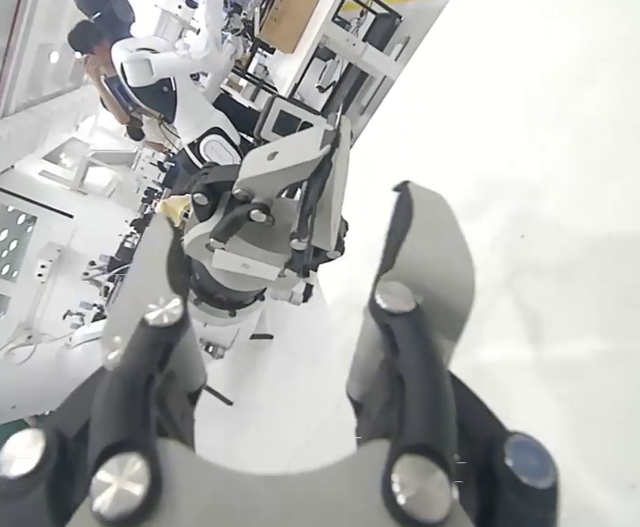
**Question:** Find the distance between the point at 268,122 and the camera. [mm] Roughly is fine.
**Answer:** 259

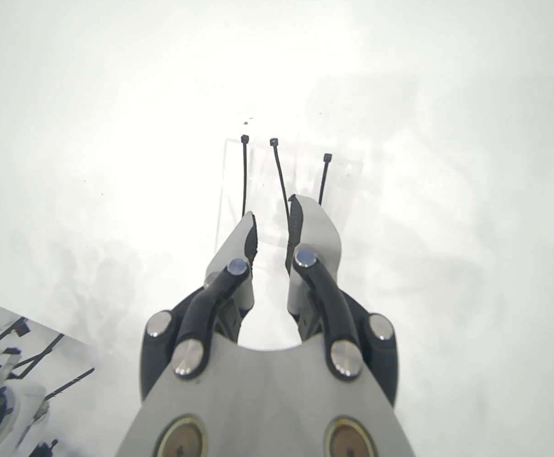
**Question:** Find the distance between the point at 107,449 and the camera. [mm] Roughly is fine.
**Answer:** 2262

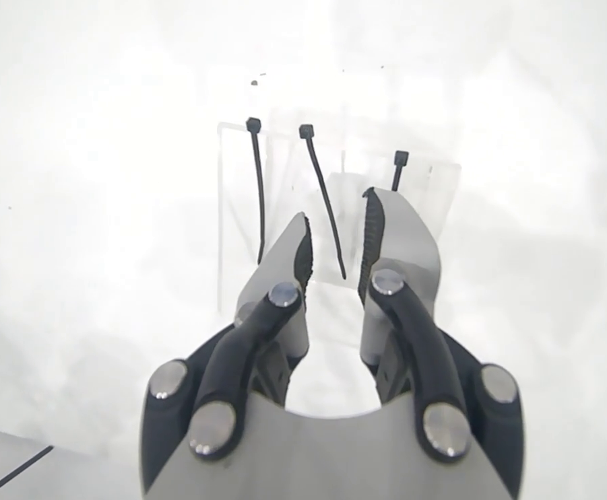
**Question:** Find the distance between the point at 174,209 and the camera. [mm] Roughly is fine.
**Answer:** 189

